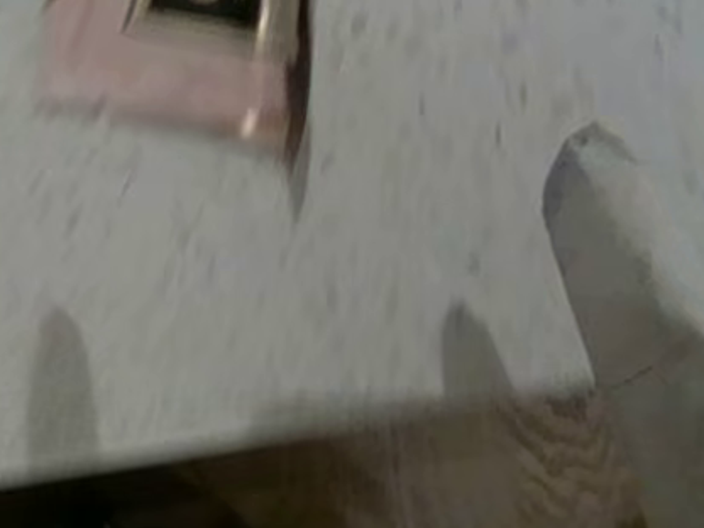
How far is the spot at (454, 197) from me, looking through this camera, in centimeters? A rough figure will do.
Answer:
23
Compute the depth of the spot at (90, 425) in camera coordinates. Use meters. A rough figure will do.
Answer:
0.24
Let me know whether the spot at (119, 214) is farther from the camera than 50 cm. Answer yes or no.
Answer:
No
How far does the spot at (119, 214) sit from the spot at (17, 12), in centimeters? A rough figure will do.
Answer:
5
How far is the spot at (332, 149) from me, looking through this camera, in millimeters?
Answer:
229
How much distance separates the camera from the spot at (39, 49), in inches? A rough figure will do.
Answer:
9
